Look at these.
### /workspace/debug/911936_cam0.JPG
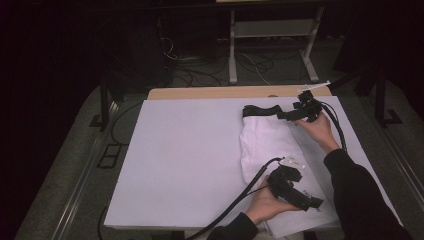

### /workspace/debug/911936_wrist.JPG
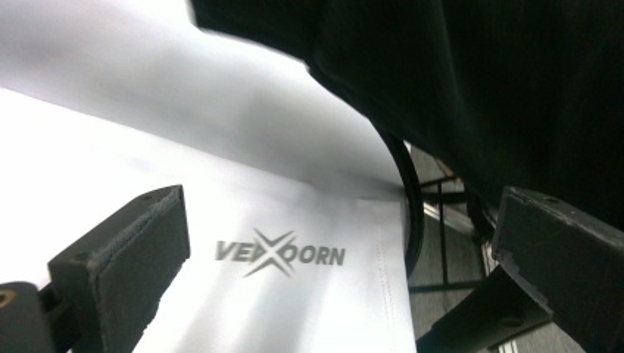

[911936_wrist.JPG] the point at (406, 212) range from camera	8.5 inches.
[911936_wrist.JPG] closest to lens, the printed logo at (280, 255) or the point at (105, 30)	The printed logo at (280, 255).
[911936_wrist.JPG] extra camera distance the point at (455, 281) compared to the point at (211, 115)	35.9 inches.
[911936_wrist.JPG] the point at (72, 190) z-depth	5.3 inches.
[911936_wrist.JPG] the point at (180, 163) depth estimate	6.5 inches.
